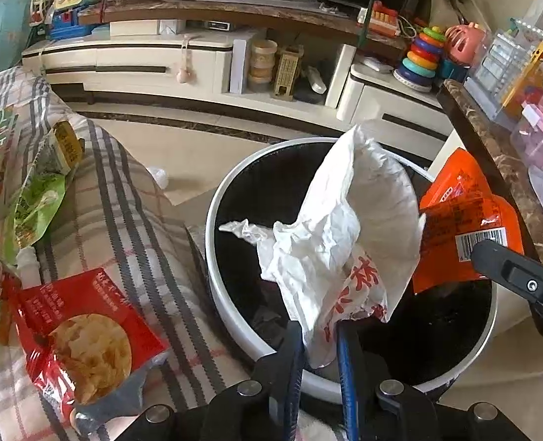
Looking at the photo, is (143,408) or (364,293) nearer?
(364,293)

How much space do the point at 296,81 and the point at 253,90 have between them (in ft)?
0.581

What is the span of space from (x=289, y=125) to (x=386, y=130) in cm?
35.1

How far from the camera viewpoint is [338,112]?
1021 mm

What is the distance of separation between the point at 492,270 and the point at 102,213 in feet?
0.761

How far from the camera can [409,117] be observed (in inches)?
36.79

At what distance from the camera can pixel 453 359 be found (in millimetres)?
136

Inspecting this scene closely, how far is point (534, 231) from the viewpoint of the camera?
315mm

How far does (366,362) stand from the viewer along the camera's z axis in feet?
0.262

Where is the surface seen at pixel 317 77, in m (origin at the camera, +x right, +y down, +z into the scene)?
(0.160, -0.569, 1.104)

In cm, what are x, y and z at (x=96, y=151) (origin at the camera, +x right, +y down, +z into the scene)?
(-15.9, -6.5, 23.5)

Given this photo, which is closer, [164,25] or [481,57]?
[481,57]

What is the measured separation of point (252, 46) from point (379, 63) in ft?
1.442

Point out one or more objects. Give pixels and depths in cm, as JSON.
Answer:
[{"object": "crumpled white paper bag", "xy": [346, 235], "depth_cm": 9.5}, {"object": "crinkly red packet", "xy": [85, 344], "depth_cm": 10.7}, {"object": "checked blanket", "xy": [159, 230], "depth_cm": 19.8}]

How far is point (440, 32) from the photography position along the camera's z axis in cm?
73.6

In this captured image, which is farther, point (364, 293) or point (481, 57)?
point (481, 57)

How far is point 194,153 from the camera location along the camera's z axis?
3.289 ft

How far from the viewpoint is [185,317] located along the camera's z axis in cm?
14.9
